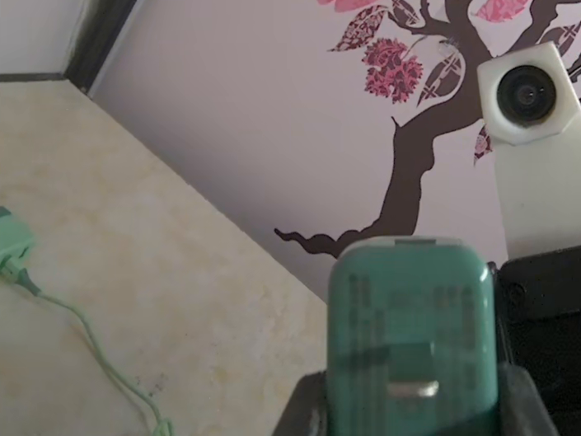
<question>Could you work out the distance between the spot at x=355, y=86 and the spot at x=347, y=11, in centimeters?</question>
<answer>Between the spot at x=355, y=86 and the spot at x=347, y=11, the distance is 9.7 cm.</answer>
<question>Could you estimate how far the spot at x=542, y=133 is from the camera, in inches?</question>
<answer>From the viewpoint of this photo, the spot at x=542, y=133 is 7.3 in away.</answer>
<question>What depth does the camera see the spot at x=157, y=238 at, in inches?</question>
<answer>The z-distance from the camera to the spot at x=157, y=238 is 26.7 in.</answer>
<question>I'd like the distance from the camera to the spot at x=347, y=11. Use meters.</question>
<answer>The distance from the camera to the spot at x=347, y=11 is 0.724 m.</answer>
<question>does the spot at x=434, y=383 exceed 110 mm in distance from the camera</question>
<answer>no</answer>
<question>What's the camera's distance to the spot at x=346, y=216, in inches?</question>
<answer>In camera coordinates, the spot at x=346, y=216 has a depth of 31.2 in.</answer>
